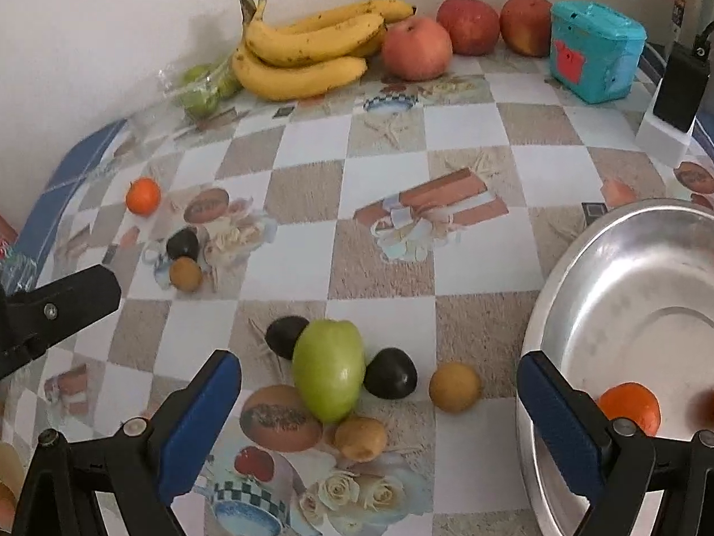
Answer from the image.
For my lab report, what is the width of the green apple at x=328, y=354 in centimetres?
Answer: 3.5 cm.
Give me the depth of the wide metal bowl at x=666, y=298. Measure in centimetres.
Answer: 16.2 cm.
Let me know the depth of the green apple at x=328, y=354. Measure in centimetres.
Answer: 15.6 cm.
